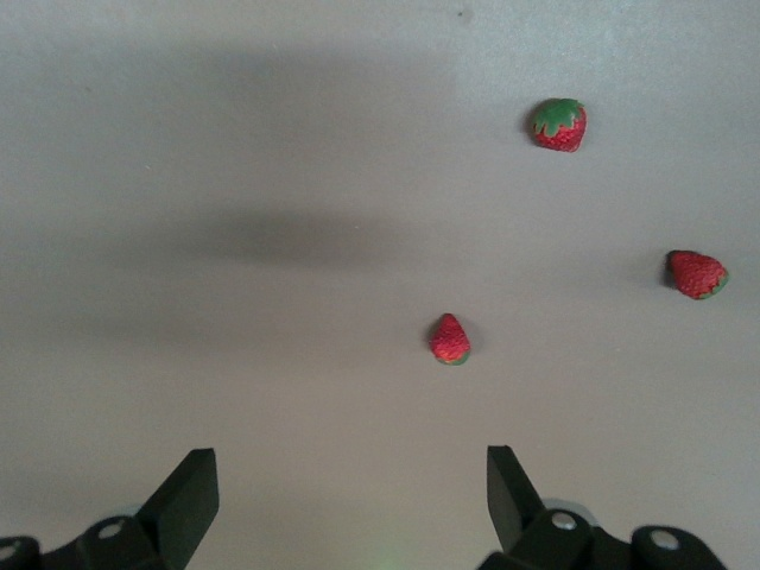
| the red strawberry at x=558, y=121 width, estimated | 3.1 centimetres |
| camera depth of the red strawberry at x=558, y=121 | 27.4 centimetres |
